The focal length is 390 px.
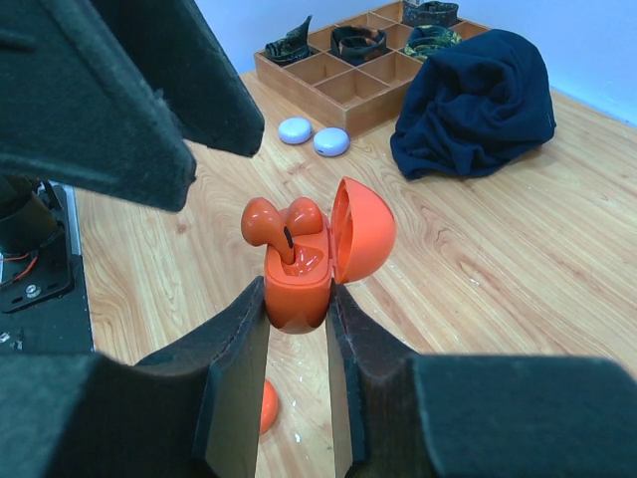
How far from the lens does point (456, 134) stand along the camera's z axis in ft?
1.546

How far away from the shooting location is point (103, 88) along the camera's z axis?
0.067 meters

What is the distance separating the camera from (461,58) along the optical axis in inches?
17.85

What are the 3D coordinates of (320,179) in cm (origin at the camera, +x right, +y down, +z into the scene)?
(0.7, -7.3, 50.1)

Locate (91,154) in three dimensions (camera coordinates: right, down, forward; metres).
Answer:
(-0.042, -0.015, 0.072)

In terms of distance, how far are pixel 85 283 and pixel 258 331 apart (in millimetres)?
393

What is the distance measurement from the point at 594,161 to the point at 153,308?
1.794 feet

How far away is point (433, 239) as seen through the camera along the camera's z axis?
1.374ft

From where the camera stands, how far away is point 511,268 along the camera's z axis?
38.5cm

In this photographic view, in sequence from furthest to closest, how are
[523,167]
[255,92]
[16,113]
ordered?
[255,92] > [523,167] > [16,113]

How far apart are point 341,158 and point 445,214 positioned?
0.533 feet

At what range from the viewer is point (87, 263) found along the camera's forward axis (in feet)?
1.442

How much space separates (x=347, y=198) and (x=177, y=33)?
0.071 metres

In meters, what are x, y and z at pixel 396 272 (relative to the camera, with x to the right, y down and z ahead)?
(0.082, 0.036, 0.394)

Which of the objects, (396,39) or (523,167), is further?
(396,39)

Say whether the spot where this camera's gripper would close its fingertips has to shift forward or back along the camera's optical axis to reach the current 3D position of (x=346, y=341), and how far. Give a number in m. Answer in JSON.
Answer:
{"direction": "back", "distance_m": 0.063}

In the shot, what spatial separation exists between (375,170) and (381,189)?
0.037 m

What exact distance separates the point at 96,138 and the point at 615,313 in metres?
0.421

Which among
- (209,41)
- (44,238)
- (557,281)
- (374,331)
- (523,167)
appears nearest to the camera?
(374,331)

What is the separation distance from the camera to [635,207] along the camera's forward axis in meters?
0.424

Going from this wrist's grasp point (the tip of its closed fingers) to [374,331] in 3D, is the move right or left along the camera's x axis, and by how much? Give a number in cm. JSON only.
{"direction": "right", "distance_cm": 2.1}

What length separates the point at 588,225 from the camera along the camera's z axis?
41.2cm

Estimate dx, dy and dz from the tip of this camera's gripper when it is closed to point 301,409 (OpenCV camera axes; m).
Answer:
(-0.005, 0.120, 0.163)

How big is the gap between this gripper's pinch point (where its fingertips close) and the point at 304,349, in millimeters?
214

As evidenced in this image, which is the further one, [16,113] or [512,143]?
[512,143]

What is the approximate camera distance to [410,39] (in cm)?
62.9

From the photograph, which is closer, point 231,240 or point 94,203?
point 231,240
